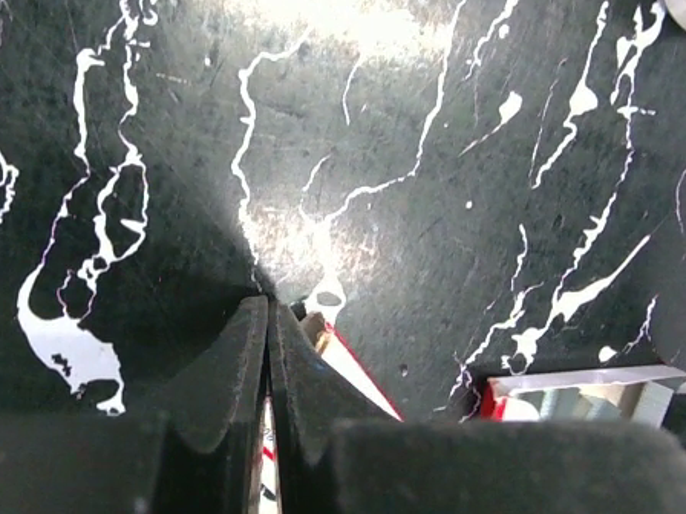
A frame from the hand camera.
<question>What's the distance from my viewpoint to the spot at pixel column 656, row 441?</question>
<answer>1.6 inches.</answer>
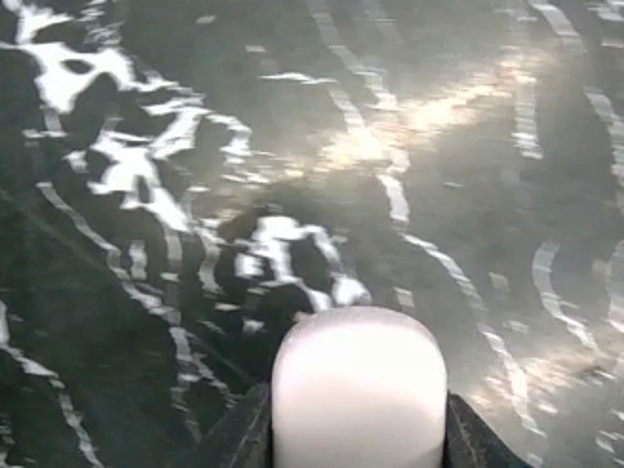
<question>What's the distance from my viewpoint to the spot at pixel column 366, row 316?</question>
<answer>4.8 inches.</answer>
